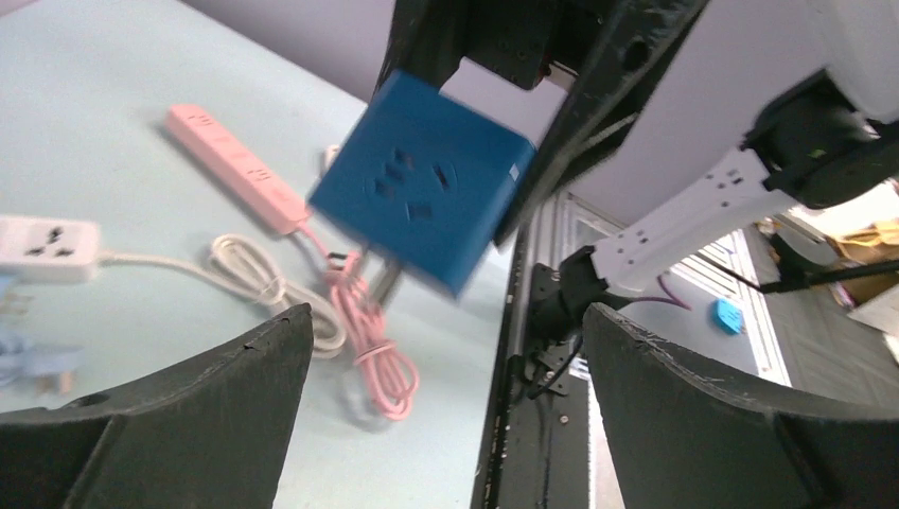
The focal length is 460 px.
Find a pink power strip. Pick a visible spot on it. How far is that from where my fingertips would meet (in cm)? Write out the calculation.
Where the fingertips would meet: at (448, 313), depth ≈ 14.9 cm
Pink power strip: at (260, 188), depth ≈ 52.2 cm
Forward = object depth − fingertip depth = 52.2 − 14.9 = 37.3 cm
Right of the fingertips ≈ -22.0 cm
Down from the fingertips ≈ -9.6 cm
Distance = √(forward² + right² + down²) = √(37.3² + (-22.0)² + (-9.6)²) = 44.4 cm
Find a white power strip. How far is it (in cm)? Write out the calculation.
Location: (48, 246)
Edge pixels: (48, 282), (50, 219)
Size in pixels = √((50 − 48)² + (282 − 219)²) = 63 px
True size ≈ 5.7 cm
Depth = focal length × true size ÷ size in pixels = 460 × 5.7 ÷ 63 = 41.6 cm
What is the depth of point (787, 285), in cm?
195.8
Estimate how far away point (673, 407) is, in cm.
8.8
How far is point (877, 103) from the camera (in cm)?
33.0
